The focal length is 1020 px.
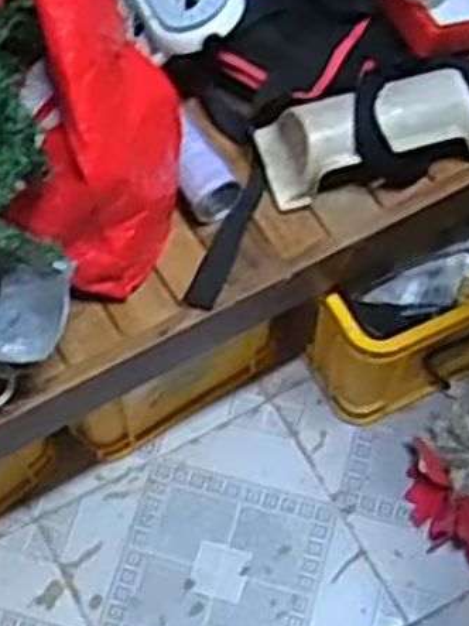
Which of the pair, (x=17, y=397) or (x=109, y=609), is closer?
(x=17, y=397)

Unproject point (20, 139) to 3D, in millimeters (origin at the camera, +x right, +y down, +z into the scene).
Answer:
(-197, -158, 961)

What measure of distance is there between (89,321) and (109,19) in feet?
1.085

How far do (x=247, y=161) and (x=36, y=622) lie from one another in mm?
701

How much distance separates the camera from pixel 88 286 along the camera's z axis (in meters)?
1.183

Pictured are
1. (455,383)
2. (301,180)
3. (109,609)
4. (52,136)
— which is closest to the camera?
(52,136)

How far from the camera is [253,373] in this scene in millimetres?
1592

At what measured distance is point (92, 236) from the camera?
113.1 cm

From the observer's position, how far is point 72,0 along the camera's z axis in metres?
1.037

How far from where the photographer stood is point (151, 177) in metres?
1.162

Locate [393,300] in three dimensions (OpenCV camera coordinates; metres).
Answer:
(0.227, -0.017, 1.462)

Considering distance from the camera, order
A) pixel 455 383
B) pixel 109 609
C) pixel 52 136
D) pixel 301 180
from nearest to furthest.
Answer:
pixel 52 136 → pixel 301 180 → pixel 109 609 → pixel 455 383

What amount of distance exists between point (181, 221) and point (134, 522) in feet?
1.578

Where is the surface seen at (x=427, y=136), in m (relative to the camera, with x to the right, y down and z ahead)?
(0.236, -0.214, 1.276)

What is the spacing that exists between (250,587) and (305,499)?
156 mm

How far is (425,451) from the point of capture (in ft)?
4.868

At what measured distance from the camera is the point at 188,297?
1231 millimetres

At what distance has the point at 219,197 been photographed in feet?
4.127

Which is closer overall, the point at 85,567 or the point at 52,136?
the point at 52,136

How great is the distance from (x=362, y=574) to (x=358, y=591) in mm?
25

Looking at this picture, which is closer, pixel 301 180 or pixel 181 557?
pixel 301 180

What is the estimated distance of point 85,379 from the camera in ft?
3.866

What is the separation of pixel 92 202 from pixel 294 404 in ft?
1.945
